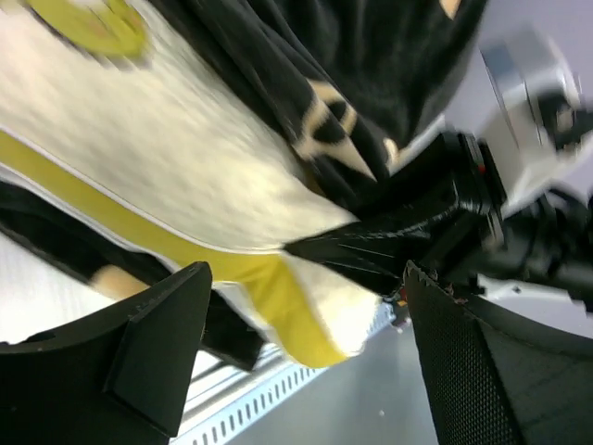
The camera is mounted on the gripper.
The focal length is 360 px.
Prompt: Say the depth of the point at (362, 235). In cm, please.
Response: ~21.3 cm.

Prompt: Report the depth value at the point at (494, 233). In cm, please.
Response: ~18.1 cm.

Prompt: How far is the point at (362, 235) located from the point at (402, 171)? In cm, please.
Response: ~4.7 cm.

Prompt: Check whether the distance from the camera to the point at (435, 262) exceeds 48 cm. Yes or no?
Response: No.

